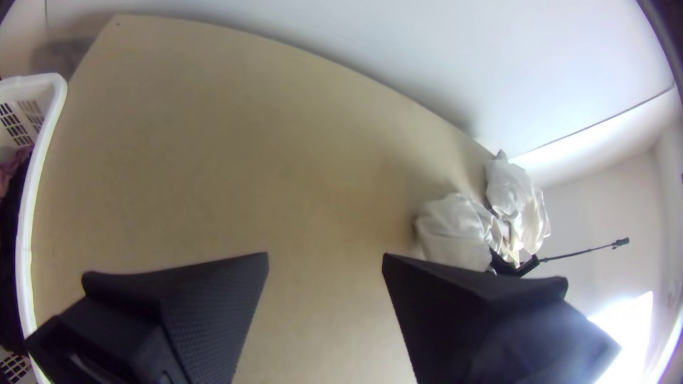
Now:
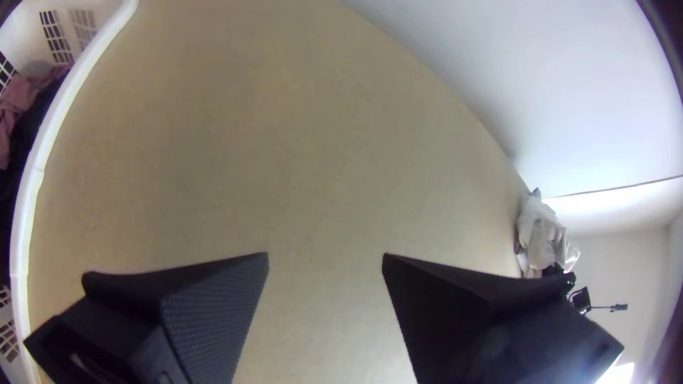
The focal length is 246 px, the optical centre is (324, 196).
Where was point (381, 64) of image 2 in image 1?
[291, 81]
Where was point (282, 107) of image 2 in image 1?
[197, 155]
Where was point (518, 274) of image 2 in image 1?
[501, 242]
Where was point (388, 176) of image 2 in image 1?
[312, 188]
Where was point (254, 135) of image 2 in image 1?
[178, 186]
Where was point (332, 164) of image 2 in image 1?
[252, 193]
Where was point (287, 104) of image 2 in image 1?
[201, 151]
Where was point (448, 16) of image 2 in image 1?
[358, 10]
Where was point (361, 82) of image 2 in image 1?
[271, 106]
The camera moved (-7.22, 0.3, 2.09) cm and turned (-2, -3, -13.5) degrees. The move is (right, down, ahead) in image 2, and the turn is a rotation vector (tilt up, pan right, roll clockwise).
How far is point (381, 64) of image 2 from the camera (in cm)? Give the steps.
In image 1: (291, 81)
Lens distortion: too large to triangulate
Depth ~ 31.7 cm
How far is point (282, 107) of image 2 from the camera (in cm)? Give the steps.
In image 1: (197, 155)
Lens distortion: too large to triangulate
Depth ~ 23.3 cm
